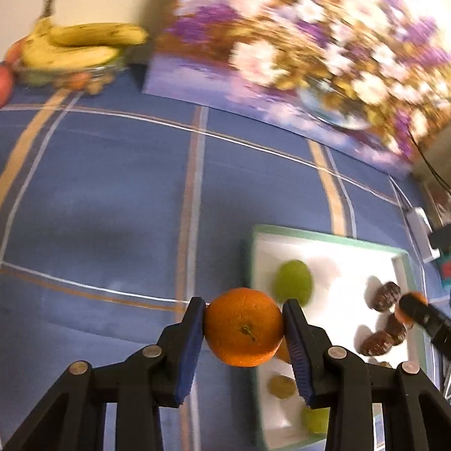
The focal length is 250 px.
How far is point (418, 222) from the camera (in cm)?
44.0
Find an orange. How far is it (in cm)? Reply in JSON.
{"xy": [242, 324], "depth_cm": 10.0}
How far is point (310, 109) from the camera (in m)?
0.372
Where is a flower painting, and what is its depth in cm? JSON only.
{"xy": [331, 46], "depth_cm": 28.0}
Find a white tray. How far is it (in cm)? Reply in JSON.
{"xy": [347, 268], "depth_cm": 32.2}
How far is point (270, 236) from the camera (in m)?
0.276
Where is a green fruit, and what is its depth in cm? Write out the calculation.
Position in the image: (292, 283)
Edges: (274, 279), (313, 285)
Apparent size = sqrt((313 - 274)^2 + (285 - 279)^2) = 39 px
Actual size: about 4.0 cm
Depth = focal length * actual size / apparent size = 250 * 4.0 / 39 = 25.6 cm
